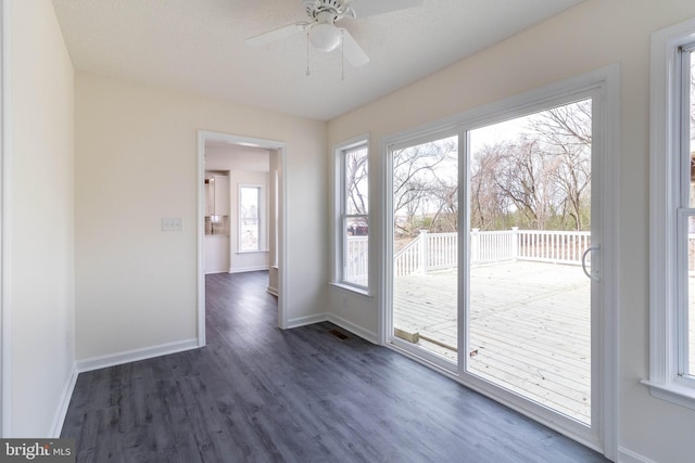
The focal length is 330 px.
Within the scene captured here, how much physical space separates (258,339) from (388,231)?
1.87 m

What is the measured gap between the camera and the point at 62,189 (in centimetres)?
230

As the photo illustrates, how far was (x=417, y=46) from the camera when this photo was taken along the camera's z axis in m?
2.38

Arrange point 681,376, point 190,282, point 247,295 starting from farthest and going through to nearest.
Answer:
point 247,295 → point 190,282 → point 681,376

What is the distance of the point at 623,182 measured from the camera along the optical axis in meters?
1.75

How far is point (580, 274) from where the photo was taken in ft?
6.59

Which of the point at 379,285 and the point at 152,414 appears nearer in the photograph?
the point at 152,414

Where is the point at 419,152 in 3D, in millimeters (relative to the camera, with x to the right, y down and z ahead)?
(693, -761, 3125)

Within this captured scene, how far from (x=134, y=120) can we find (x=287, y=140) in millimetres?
1572

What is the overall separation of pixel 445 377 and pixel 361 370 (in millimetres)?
720

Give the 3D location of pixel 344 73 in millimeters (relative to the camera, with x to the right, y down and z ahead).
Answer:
(-24, -1380, 2834)

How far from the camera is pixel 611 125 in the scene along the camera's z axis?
178 cm

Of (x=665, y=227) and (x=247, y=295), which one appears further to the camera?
(x=247, y=295)

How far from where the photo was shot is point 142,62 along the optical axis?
265cm

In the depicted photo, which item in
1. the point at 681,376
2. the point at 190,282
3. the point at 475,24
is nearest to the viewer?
the point at 681,376

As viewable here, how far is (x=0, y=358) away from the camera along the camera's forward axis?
1124mm

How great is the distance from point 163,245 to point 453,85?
120 inches

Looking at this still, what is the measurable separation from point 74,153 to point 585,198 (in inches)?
153

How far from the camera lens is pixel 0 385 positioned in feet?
3.68

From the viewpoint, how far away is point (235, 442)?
6.40ft

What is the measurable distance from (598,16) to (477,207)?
1.34 meters

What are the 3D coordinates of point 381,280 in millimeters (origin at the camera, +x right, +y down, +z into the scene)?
(360, 514, 3426)

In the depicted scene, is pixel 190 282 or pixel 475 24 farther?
pixel 190 282
